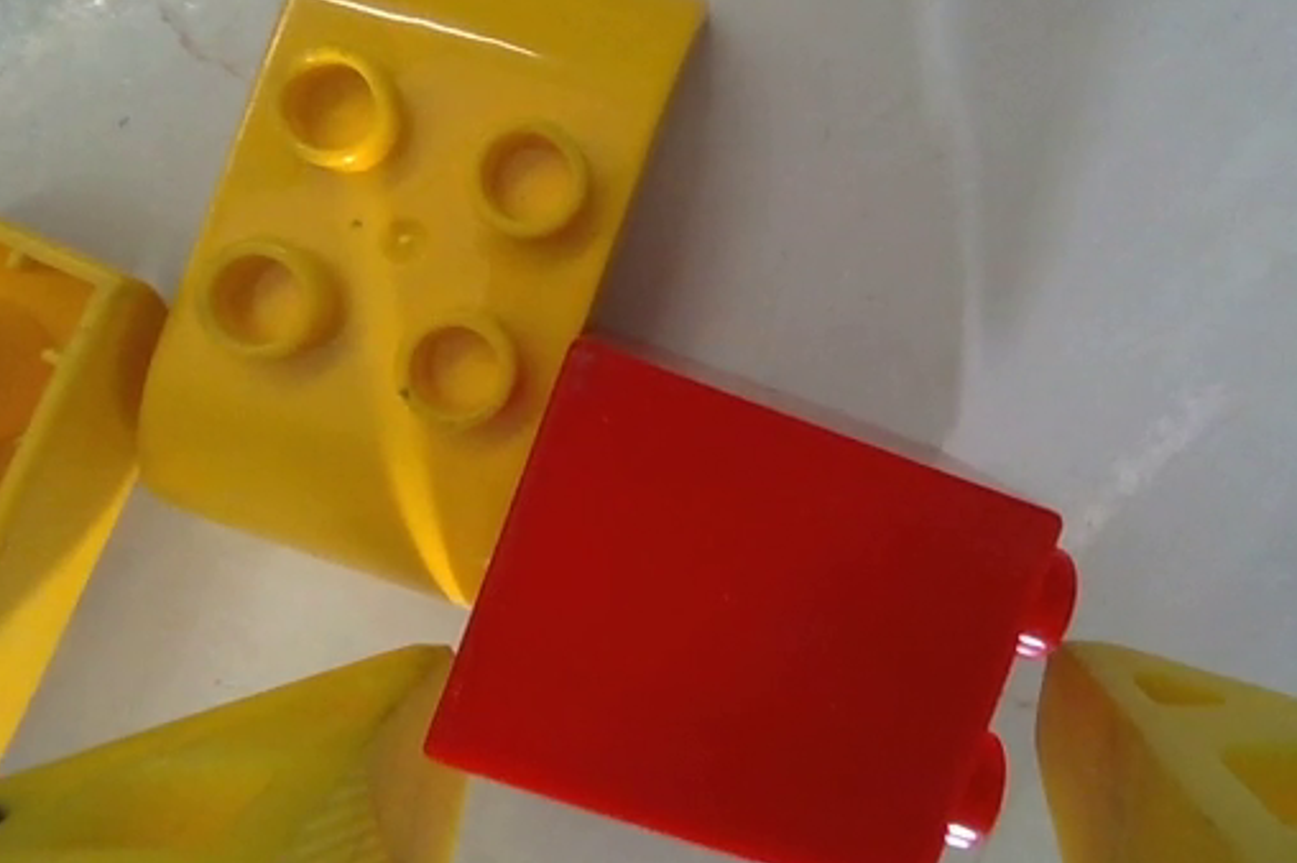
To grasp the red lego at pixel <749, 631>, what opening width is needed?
3.7 cm.

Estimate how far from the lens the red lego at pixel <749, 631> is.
7.0 cm.

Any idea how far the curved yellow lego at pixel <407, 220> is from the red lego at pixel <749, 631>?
4.1 cm.

